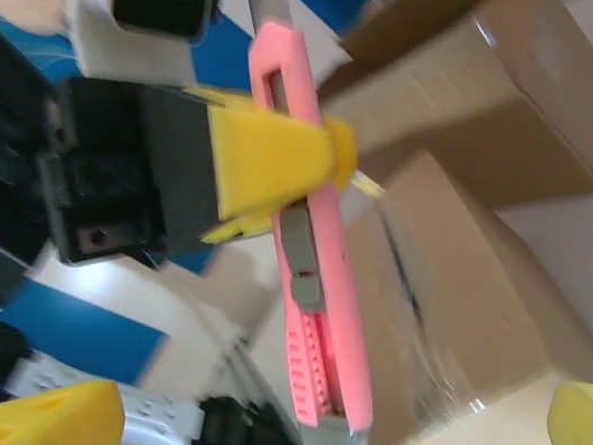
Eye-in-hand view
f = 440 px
* **the cardboard box seen at (479, 73) side-to-side offset:** right 0.114 m
* **the pink utility knife z-depth:** 0.160 m
* **range to the cardboard box seen at (479, 73):** 0.343 m
